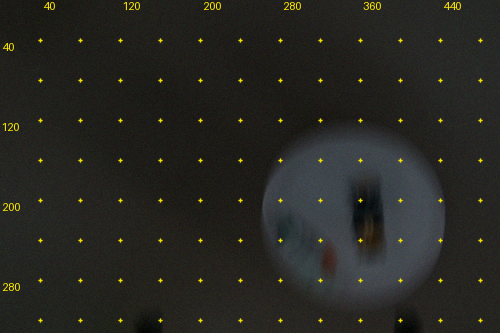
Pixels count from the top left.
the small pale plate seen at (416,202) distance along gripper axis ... 22.3 cm
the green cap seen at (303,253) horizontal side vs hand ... right
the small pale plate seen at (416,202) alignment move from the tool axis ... right by 12.2 cm; up by 1.3 cm
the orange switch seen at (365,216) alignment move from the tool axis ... right by 7.1 cm; up by 0.1 cm
